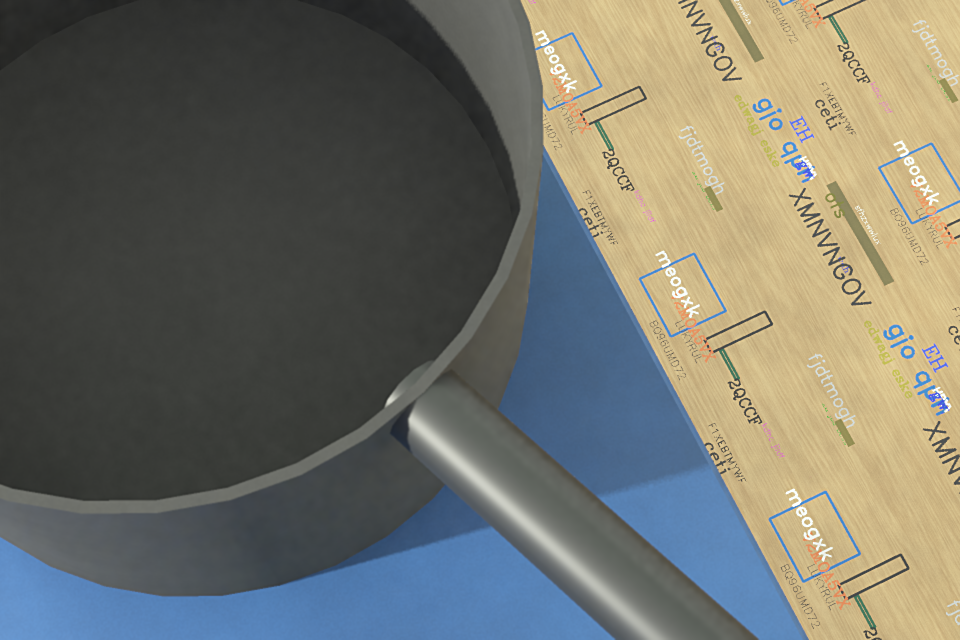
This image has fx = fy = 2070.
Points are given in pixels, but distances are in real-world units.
Q: distance between the spot at pixel (170, 483) and the spot at pixel (319, 190)? Roughly is fine.
Answer:
The distance separating the spot at pixel (170, 483) and the spot at pixel (319, 190) is roughly 10 cm.
Tell me how far it is between the spot at pixel (457, 467) and the spot at pixel (472, 69). Roughly is fine.
Answer:
Measured point to point, the spot at pixel (457, 467) and the spot at pixel (472, 69) are 16 cm apart.
The spot at pixel (263, 291) is how far from the spot at pixel (368, 9)? Roughly is fine.
Answer:
The vector from the spot at pixel (368, 9) to the spot at pixel (263, 291) has a length of 9 cm.
I'd like the distance from the camera to the spot at pixel (368, 9). Roughly is fine.
Answer:
The camera is separated from the spot at pixel (368, 9) by 63 cm.
Tell me the distance from the viewpoint to the spot at pixel (263, 291). Roughly is fine.
Answer:
The z-distance from the camera to the spot at pixel (263, 291) is 61 cm.
